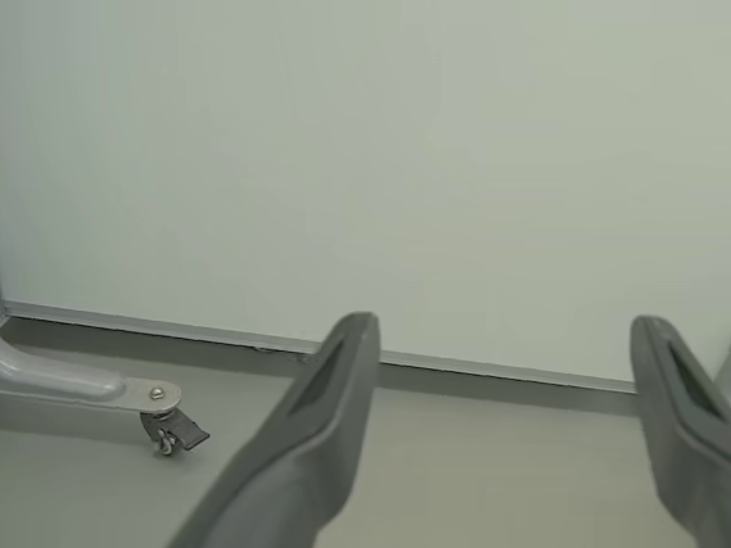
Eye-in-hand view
- Which is farther from the spot the photo was taken from, the point at (306, 398) or the point at (585, 488)? Tell me briefly.
- the point at (585, 488)
- Which object lies further away from the lens, the point at (84, 41) or the point at (73, 262)? Tell me briefly.
- It would be the point at (73, 262).
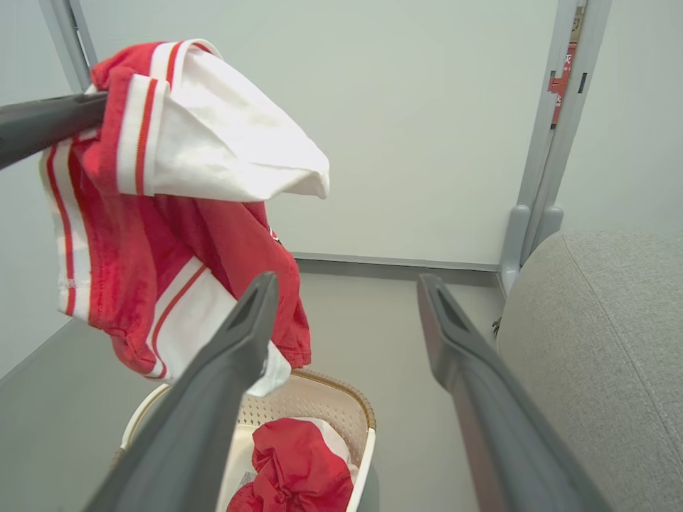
- Which is farther from the spot the photo was taken from, the point at (400, 215) or the point at (111, 293)? Tell me briefly.
- the point at (400, 215)
- Which object lies further away from the lens, the point at (523, 294) or the point at (222, 396)? Tell me briefly.
- It would be the point at (523, 294).
